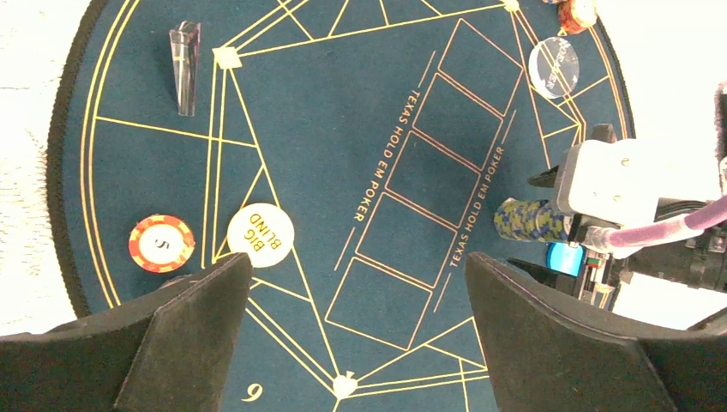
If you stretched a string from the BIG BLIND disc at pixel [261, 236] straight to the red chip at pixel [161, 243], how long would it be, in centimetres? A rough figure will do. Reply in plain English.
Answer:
In the real scene, the BIG BLIND disc at pixel [261, 236] and the red chip at pixel [161, 243] are separated by 7 cm, point to point.
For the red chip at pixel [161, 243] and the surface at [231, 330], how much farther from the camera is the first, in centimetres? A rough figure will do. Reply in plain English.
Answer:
In this image, the red chip at pixel [161, 243] is behind the surface at [231, 330] by roughly 13 cm.
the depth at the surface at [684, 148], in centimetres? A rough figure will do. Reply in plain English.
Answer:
The depth at the surface at [684, 148] is 50 cm.
